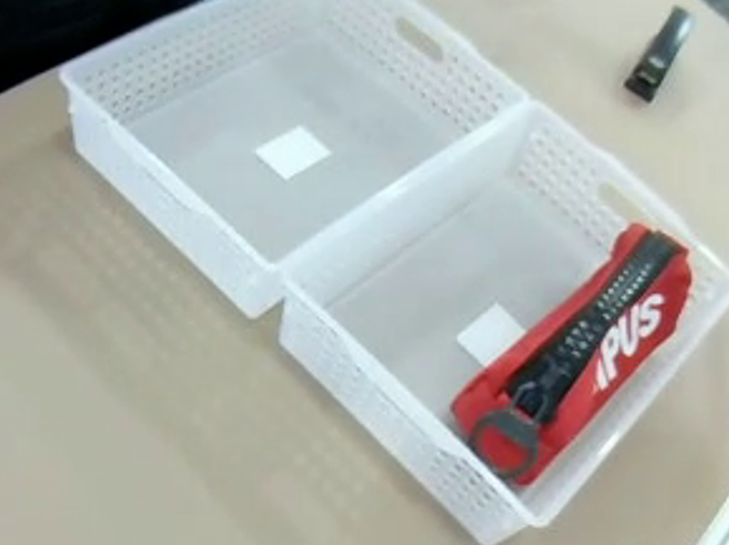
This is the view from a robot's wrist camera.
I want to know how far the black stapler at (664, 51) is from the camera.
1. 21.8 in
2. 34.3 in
2
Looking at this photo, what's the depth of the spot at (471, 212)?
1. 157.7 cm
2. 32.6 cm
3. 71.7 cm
3
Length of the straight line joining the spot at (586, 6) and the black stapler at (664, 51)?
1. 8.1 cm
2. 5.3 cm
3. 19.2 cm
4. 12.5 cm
4
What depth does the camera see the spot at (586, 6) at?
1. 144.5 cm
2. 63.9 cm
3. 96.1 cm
3
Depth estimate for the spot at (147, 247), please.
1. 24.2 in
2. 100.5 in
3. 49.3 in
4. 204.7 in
1
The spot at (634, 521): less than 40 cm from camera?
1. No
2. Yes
1
